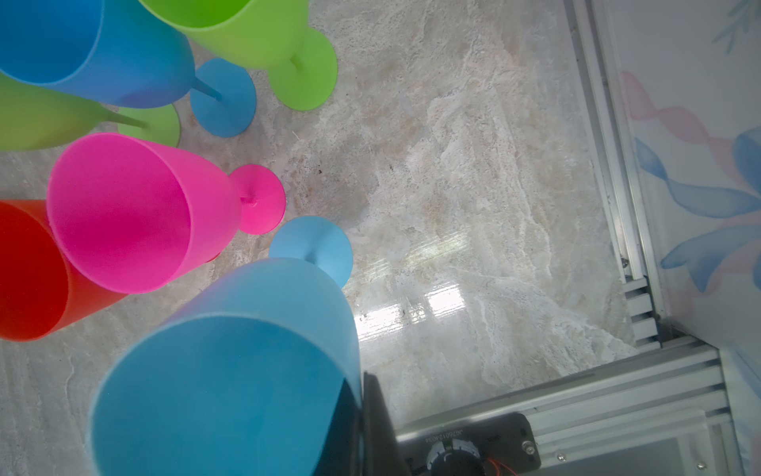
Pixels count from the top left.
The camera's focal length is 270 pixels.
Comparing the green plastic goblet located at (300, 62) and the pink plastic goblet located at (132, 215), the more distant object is the green plastic goblet.
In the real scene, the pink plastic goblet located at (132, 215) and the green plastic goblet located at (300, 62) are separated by 7.9 inches, point to point.
